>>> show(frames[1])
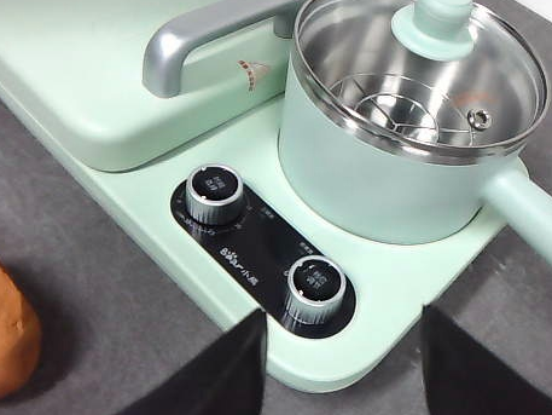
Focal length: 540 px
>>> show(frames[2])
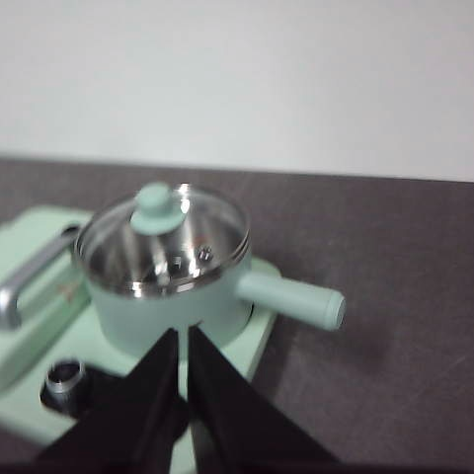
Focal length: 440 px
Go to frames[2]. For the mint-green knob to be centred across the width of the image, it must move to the right.
